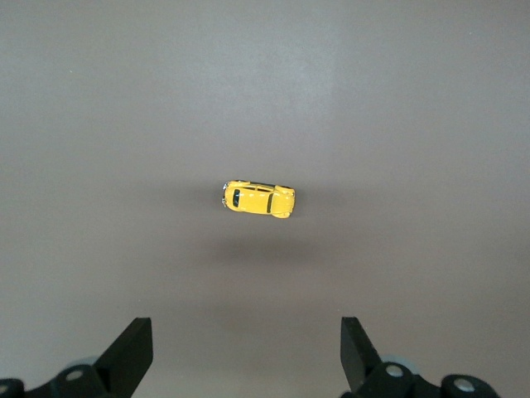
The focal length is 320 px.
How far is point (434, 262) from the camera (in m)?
0.52
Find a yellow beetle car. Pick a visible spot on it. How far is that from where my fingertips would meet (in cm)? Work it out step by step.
Where the fingertips would meet: pixel (247, 324), depth ≈ 16.4 cm
Yellow beetle car: pixel (249, 196), depth ≈ 46.4 cm
Ahead = object depth - fingertip depth = 46.4 - 16.4 = 30.0 cm
Right of the fingertips ≈ -1.5 cm
Down from the fingertips ≈ -7.0 cm
Total distance = √(ahead² + right² + down²) = √(30.0² + (-1.5)² + (-7.0)²) = 30.8 cm
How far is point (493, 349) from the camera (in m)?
0.55
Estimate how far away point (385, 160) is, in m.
0.48
